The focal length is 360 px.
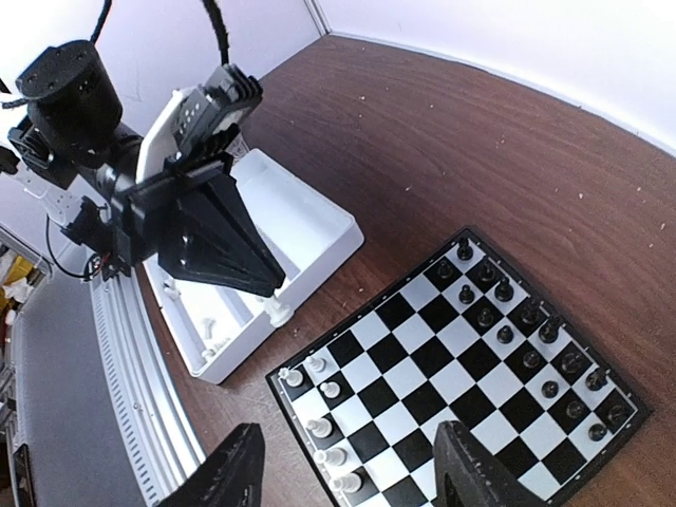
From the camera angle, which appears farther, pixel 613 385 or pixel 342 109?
pixel 342 109

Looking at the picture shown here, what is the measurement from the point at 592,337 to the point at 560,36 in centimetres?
42.4

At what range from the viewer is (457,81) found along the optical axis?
1.812 feet

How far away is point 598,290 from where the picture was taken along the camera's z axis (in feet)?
0.997

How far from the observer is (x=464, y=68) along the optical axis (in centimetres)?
57.1

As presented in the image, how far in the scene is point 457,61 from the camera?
58.7cm

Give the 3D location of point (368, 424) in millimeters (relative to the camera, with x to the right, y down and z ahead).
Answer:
(23, 162, 309)

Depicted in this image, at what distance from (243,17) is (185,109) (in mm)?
806

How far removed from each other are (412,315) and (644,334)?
0.248 metres

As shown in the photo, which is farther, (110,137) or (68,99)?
(110,137)

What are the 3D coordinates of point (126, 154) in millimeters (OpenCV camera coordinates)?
(-152, -67, 213)

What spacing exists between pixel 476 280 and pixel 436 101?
0.336 meters

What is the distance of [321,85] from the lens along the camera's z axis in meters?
0.696

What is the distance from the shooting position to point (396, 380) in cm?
32.3

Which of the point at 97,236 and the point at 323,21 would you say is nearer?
the point at 97,236

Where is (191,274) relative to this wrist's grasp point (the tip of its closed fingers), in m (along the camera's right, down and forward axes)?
(-0.102, -0.039, 0.131)

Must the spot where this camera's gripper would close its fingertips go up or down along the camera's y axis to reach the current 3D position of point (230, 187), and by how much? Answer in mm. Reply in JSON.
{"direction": "up", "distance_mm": 96}

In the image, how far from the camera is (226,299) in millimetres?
465

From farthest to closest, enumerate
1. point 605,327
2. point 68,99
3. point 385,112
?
point 385,112
point 605,327
point 68,99

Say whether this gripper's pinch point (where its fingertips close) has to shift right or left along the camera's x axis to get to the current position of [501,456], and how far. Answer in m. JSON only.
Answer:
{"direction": "right", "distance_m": 0.133}

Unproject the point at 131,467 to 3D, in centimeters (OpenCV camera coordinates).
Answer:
(-29.4, 30.1, 37.4)

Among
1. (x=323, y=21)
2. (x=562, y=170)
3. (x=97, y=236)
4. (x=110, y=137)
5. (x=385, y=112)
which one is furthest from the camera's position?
(x=323, y=21)

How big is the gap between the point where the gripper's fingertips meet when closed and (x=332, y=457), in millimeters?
250

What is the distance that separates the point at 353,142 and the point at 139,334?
1.514ft

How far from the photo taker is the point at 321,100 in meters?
0.658

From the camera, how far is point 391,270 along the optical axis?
0.407 m

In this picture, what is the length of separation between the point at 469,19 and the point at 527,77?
14.5cm
